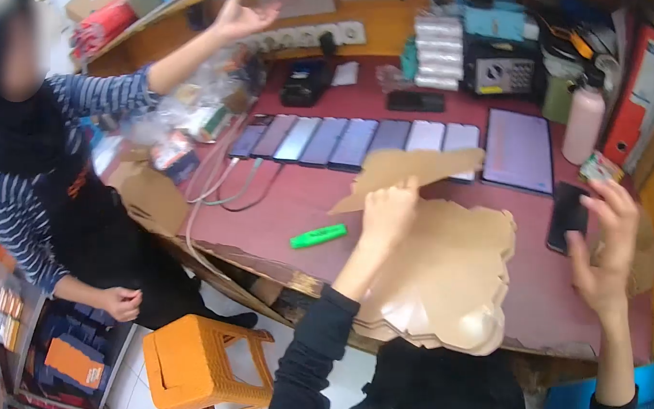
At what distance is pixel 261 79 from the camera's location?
0.980 metres

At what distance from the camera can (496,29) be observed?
52.6 centimetres

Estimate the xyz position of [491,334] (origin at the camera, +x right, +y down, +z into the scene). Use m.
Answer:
(0.233, 0.189, 0.348)

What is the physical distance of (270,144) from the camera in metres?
0.741

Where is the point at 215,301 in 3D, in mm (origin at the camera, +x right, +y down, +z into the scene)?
(-560, 474, 1343)

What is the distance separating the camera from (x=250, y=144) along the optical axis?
77.0cm

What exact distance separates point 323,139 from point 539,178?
494 mm

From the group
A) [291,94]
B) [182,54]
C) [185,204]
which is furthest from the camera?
[291,94]

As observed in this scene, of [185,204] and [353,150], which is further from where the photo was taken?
[185,204]

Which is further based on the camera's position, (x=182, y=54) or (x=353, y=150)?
(x=353, y=150)

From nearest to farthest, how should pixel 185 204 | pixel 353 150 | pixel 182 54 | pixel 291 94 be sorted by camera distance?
pixel 182 54, pixel 353 150, pixel 185 204, pixel 291 94

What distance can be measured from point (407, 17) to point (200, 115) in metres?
0.688

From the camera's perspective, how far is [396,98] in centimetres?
73.1

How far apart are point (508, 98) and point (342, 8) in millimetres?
583

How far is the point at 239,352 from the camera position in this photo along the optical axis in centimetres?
116.2

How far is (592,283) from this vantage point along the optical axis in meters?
0.186

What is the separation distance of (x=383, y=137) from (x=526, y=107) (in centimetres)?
38.9

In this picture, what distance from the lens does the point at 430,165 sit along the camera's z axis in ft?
1.823

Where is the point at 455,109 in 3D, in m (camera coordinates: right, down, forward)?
(0.312, -0.235, 0.654)

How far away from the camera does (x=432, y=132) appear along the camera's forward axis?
616 mm

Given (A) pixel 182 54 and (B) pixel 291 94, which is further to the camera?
(B) pixel 291 94

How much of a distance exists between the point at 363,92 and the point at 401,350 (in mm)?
657

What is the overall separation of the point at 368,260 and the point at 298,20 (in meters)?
0.887
